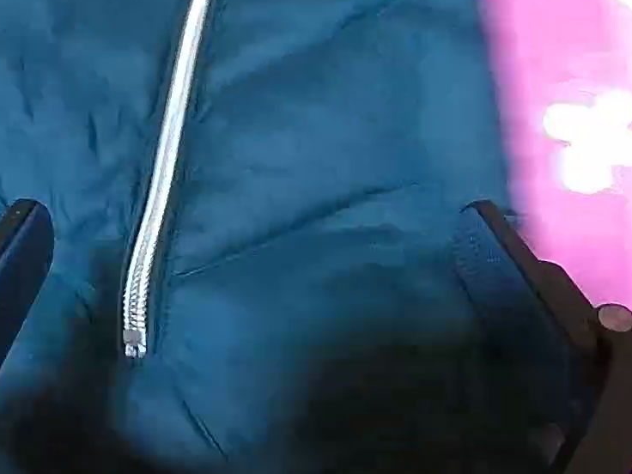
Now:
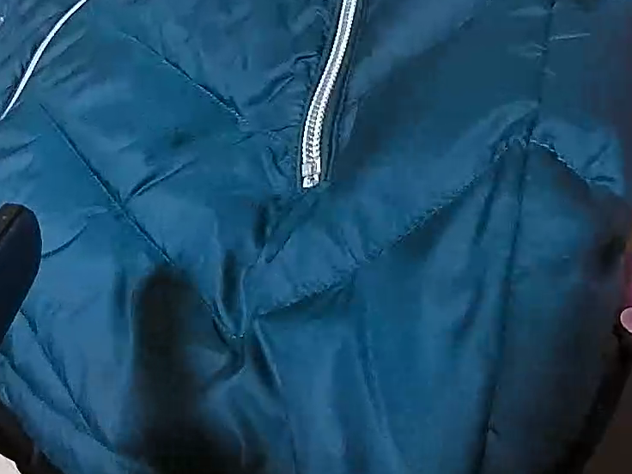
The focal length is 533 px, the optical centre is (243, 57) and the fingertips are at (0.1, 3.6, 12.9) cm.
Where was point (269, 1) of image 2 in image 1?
[78, 110]
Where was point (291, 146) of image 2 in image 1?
[110, 305]
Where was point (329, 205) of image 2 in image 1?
[174, 390]
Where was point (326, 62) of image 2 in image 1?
[144, 212]
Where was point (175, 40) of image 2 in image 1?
out of view
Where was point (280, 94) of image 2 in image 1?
[91, 237]
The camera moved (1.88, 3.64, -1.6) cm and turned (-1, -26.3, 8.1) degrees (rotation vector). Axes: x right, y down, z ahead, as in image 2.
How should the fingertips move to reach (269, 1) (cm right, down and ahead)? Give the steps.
Match in image 1: (78, 110)
Lens distortion: small
Without the rotation = (78, 110) rotated by (1, 26.3, -8.1) degrees = (336, 104)
Parallax in y = 104 - 1 = 103 px
Pixels from centre = 104 - 57 = 47 px
Depth = (focal length · move down - pixels from centre · move ahead) / parallax = (533 · 3.64 - 47 · (-1.6)) / 103 = (1940.12 - (-75.2)) / 103 = 2015.32 / 103 = 19.6 cm
Right of the camera = (x - centre x) · depth / focal length = (269 - 243) · 19.6 / 533 = 1.0 cm
Down from the camera = (y - centre y) · depth / focal length = (1 - 57) · 19.6 / 533 = -2.1 cm
Offset = (right, down, depth) - fingertips = (1.0, -2.1, 19.6) - (0.1, 3.6, 12.9) = (0.9, -5.7, 6.7) cm
Between the fingers? no
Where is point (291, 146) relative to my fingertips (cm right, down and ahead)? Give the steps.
Match in image 1: (110, 305)
Lens distortion: too large to triangulate
Depth ≈ 14.5 cm
Right of the camera = (x - centre x) · depth / focal length = (291 - 243) · 14.5 / 533 = 1.3 cm
Down from the camera = (y - centre y) · depth / focal length = (146 - 57) · 14.5 / 533 = 2.4 cm
Offset = (right, down, depth) - fingertips = (1.3, 2.4, 14.5) - (0.1, 3.6, 12.9) = (1.2, -1.2, 1.6) cm
Between the fingers? no
